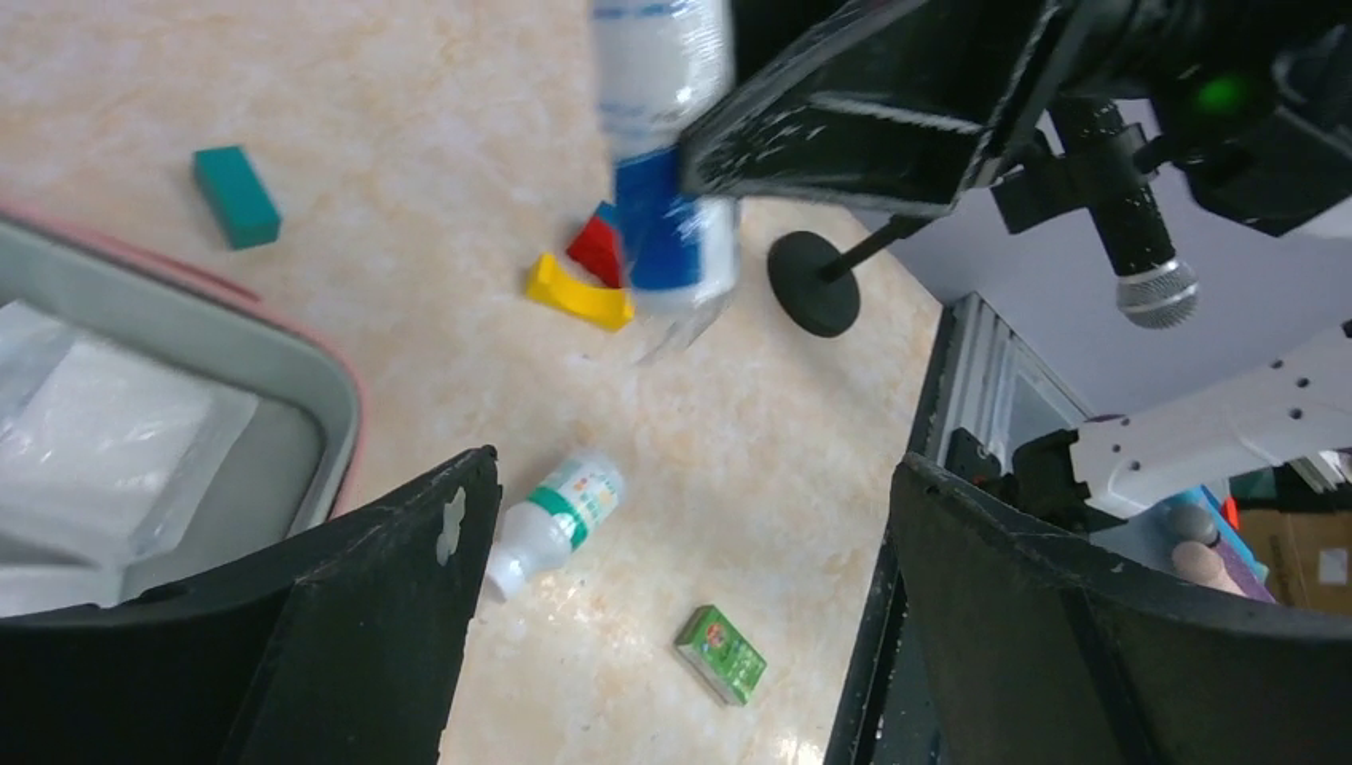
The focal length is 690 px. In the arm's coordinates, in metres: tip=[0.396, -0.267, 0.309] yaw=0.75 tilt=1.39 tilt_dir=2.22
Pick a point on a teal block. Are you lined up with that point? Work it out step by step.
Teal block: pixel (246, 214)
Spot straight below the gripper: (412, 636)
Error right in the picture ~ -0.135 m
Error up in the picture ~ 0.205 m
Picture right, in the arm's axes = (cos(yaw), sin(yaw)) = (cos(0.75), sin(0.75)) = (0.732, 0.682)
Picture up, in the arm's axes = (-sin(yaw), cos(yaw)) = (-0.682, 0.732)
Move = error right * picture right + error up * picture up = -0.135 * (0.732, 0.682) + 0.205 * (-0.682, 0.732) = (-0.239, 0.058) m
Target = tip + move = (0.396, -0.267) + (-0.239, 0.058) = (0.157, -0.209) m
Distance to move = sqrt((-0.239)**2 + 0.058**2) = 0.246 m
Lined up (within 0.02 m)? 0.246 >= 0.02, so no
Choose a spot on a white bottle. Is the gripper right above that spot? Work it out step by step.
White bottle: pixel (574, 498)
Spot straight below the gripper: (412, 636)
Error right in the picture ~ 0.069 m
Error up in the picture ~ 0.078 m
Picture right, in the arm's axes = (cos(yaw), sin(yaw)) = (cos(0.75), sin(0.75)) = (0.732, 0.682)
Picture up, in the arm's axes = (-sin(yaw), cos(yaw)) = (-0.682, 0.732)
Move = error right * picture right + error up * picture up = 0.069 * (0.732, 0.682) + 0.078 * (-0.682, 0.732) = (-0.003, 0.104) m
Target = tip + move = (0.396, -0.267) + (-0.003, 0.104) = (0.393, -0.163) m
Distance to move = sqrt((-0.003)**2 + 0.104**2) = 0.104 m
Lined up (within 0.02 m)? 0.104 >= 0.02, so no
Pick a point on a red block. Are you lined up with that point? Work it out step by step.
Red block: pixel (593, 251)
Spot straight below the gripper: (412, 636)
Error right in the picture ~ 0.072 m
Error up in the picture ~ 0.273 m
Picture right, in the arm's axes = (cos(yaw), sin(yaw)) = (cos(0.75), sin(0.75)) = (0.732, 0.682)
Picture up, in the arm's axes = (-sin(yaw), cos(yaw)) = (-0.682, 0.732)
Move = error right * picture right + error up * picture up = 0.072 * (0.732, 0.682) + 0.273 * (-0.682, 0.732) = (-0.133, 0.249) m
Target = tip + move = (0.396, -0.267) + (-0.133, 0.249) = (0.263, -0.018) m
Distance to move = sqrt((-0.133)**2 + 0.249**2) = 0.282 m
Lined up (within 0.02 m)? 0.282 >= 0.02, so no
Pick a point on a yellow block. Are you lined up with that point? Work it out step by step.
Yellow block: pixel (598, 303)
Spot straight below the gripper: (412, 636)
Error right in the picture ~ 0.085 m
Error up in the picture ~ 0.238 m
Picture right, in the arm's axes = (cos(yaw), sin(yaw)) = (cos(0.75), sin(0.75)) = (0.732, 0.682)
Picture up, in the arm's axes = (-sin(yaw), cos(yaw)) = (-0.682, 0.732)
Move = error right * picture right + error up * picture up = 0.085 * (0.732, 0.682) + 0.238 * (-0.682, 0.732) = (-0.100, 0.232) m
Target = tip + move = (0.396, -0.267) + (-0.100, 0.232) = (0.296, -0.035) m
Distance to move = sqrt((-0.100)**2 + 0.232**2) = 0.253 m
Lined up (within 0.02 m)? 0.253 >= 0.02, so no
